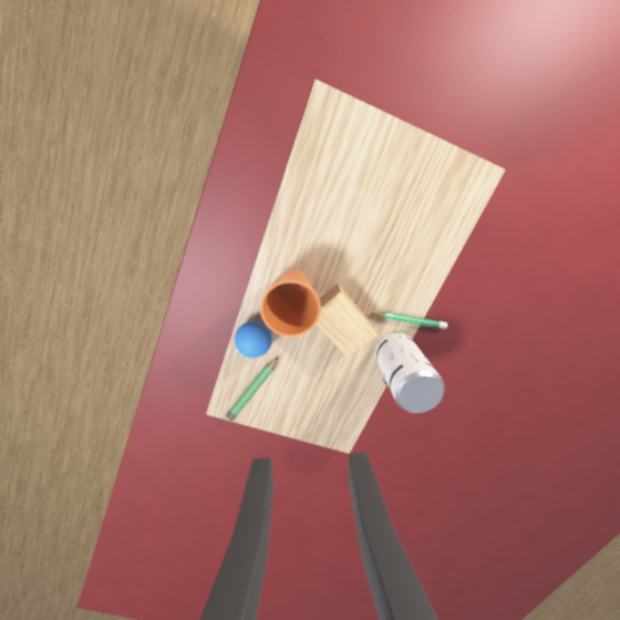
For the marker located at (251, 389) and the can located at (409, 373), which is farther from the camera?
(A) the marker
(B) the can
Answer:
A
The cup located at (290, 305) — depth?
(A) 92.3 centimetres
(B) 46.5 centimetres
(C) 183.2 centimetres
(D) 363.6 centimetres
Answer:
B
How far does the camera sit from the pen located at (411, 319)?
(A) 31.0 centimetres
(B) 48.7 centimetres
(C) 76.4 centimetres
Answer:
B
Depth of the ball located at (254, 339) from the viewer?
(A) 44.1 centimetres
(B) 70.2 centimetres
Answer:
A
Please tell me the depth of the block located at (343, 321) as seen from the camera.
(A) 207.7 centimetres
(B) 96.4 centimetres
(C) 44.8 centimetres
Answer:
C
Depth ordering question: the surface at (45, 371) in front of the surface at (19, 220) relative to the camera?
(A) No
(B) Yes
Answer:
A
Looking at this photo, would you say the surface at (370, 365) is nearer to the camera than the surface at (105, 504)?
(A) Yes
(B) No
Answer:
A
